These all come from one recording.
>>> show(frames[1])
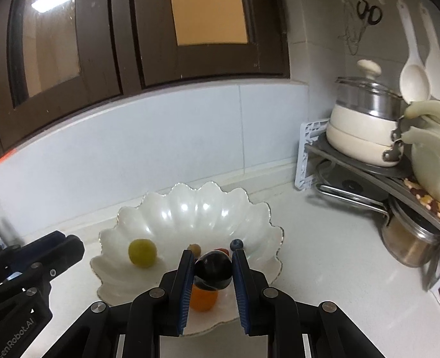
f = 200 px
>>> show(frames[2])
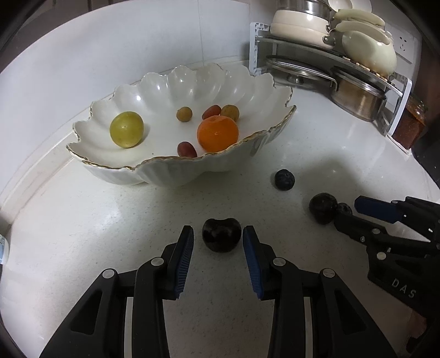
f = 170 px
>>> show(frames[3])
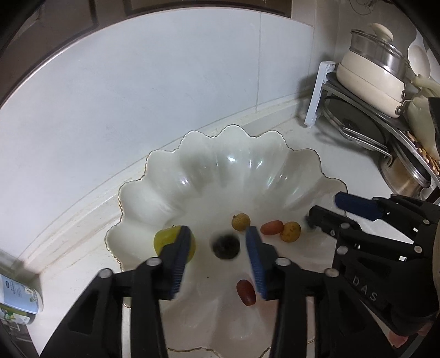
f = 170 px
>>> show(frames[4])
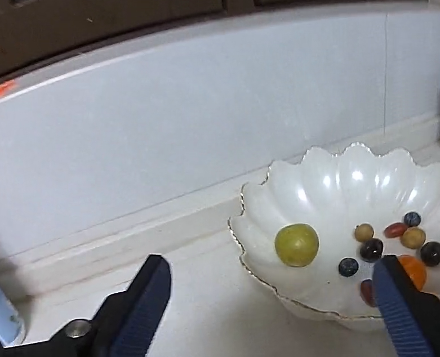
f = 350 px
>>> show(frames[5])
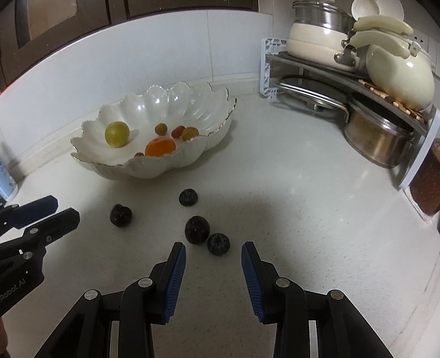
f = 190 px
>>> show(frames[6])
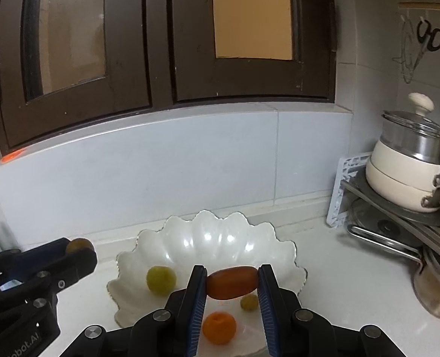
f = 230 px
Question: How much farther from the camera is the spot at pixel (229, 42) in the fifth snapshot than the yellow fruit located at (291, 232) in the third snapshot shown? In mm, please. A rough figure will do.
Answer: 191

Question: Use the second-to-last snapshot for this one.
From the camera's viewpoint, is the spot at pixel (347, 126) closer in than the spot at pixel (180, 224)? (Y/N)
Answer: N

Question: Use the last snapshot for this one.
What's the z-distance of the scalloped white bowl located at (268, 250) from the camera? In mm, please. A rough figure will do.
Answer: 366

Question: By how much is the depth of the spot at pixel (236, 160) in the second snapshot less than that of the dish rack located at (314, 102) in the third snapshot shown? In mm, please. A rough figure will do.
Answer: 147

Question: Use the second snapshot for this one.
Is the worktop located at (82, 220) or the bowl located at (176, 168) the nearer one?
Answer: bowl

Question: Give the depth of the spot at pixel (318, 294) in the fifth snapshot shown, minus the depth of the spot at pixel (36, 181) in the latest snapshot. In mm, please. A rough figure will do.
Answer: -268

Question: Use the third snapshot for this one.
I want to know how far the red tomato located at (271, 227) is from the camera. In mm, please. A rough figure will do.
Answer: 199

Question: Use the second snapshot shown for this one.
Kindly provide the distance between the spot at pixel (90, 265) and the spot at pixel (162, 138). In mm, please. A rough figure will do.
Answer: 181

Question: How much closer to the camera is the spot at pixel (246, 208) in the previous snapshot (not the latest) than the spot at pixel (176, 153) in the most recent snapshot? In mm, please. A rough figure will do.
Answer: 171

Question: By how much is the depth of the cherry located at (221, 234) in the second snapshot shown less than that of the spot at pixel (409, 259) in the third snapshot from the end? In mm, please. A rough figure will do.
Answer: 184

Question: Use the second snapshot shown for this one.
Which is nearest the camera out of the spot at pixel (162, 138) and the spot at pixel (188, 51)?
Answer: spot at pixel (162, 138)

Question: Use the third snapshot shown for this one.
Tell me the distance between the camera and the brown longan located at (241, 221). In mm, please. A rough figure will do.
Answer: 204

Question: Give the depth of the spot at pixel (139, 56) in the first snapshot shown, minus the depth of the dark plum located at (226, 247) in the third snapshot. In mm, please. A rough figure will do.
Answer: 113

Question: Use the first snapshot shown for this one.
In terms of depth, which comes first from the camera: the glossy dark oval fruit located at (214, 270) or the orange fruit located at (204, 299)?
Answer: glossy dark oval fruit

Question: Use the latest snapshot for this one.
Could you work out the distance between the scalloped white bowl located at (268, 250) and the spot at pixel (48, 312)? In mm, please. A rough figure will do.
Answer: 344

